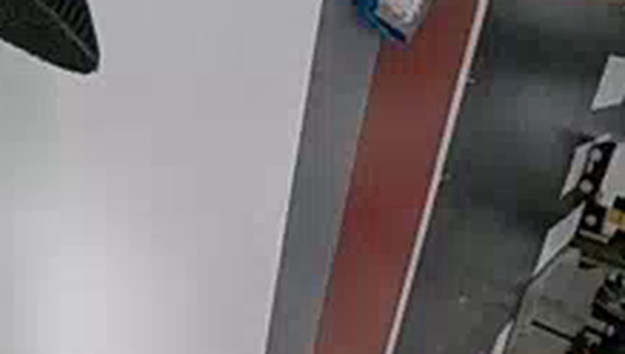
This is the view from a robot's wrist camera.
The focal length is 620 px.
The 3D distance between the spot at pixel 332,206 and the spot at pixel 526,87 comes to 215 centimeters.
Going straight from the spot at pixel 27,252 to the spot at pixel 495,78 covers 327 centimeters.
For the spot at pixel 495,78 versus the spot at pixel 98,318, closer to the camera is the spot at pixel 98,318.
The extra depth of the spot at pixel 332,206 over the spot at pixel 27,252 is 196 centimeters.
